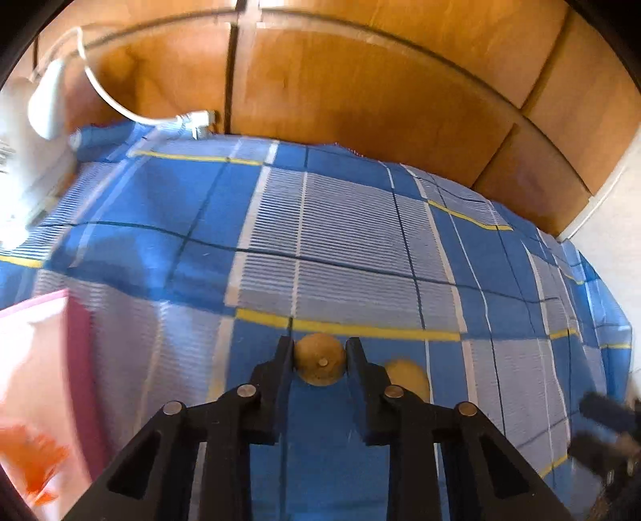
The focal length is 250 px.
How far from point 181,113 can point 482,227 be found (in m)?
0.42

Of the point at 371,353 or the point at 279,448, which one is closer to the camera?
the point at 279,448

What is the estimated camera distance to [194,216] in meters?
0.17

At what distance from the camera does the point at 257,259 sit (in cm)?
16.1

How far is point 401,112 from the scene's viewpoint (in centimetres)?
24.2

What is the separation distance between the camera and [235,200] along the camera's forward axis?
185mm

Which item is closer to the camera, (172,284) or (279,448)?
(279,448)

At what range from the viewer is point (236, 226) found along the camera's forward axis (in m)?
0.17

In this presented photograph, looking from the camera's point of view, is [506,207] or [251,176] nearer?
[251,176]

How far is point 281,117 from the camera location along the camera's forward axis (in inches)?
9.95

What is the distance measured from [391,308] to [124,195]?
23.4 cm

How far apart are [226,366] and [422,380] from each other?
10.7 centimetres

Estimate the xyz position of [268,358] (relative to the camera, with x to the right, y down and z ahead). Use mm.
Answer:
(-28, 43, 130)

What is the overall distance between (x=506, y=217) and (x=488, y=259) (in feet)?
0.56

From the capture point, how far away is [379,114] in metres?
0.25

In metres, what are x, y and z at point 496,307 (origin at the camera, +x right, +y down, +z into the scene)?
(0.174, 0.027, 0.194)

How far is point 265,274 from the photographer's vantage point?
15.6 cm

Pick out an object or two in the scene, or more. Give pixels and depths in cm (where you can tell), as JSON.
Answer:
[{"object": "wooden panelled wall", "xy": [361, 100], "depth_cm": 23.3}, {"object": "small round tan fruit", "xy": [319, 359], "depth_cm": 10.8}, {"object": "halved fruit", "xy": [407, 379], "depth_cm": 11.6}, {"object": "pink-rimmed white tray", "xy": [76, 361]}, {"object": "blue checked cloth", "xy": [345, 241], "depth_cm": 18.8}, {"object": "white kettle", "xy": [28, 160]}]
